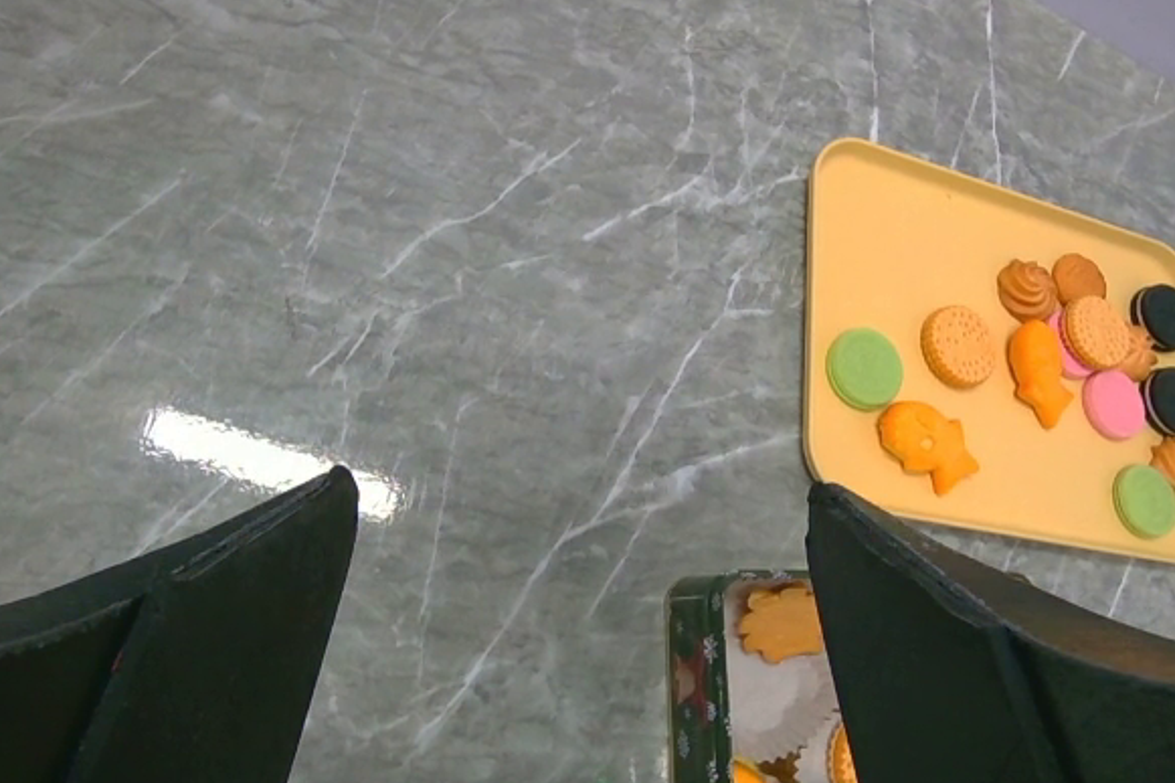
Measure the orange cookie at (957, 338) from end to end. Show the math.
Real size ≈ 4.9 cm
Edge pixels: (957, 306), (957, 387)
Size in pixels = 387 − 306 = 81 px
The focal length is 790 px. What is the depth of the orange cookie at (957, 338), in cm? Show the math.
Depth = focal length × real size ÷ size in pixels = 790 × 4.9 ÷ 81 = 47.8 cm
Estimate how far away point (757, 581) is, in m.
0.35
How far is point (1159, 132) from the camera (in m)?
0.59
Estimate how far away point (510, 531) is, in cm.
35.4
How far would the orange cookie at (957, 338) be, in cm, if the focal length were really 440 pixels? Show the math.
Depth = focal length × real size ÷ size in pixels = 440 × 4.9 ÷ 81 = 26.6 cm
